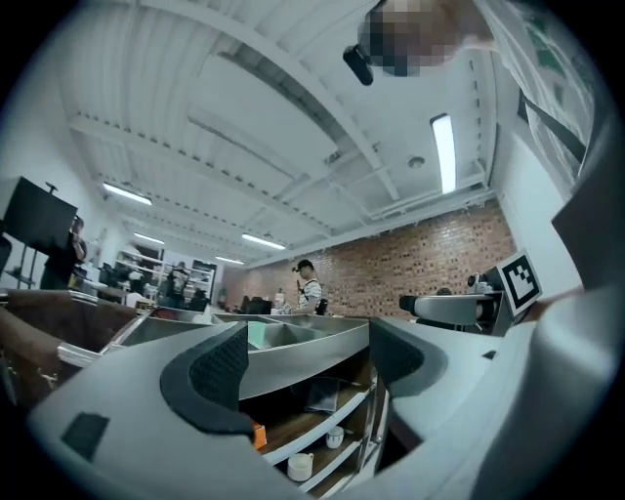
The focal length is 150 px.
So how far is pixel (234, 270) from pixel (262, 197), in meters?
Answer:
4.17m.
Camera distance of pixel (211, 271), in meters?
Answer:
4.38m.
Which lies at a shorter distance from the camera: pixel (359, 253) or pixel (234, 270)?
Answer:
Pixel (359, 253).
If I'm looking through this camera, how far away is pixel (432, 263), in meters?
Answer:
1.96m.
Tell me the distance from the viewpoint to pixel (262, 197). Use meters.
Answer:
2.41m.
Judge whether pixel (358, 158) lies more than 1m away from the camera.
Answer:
Yes.
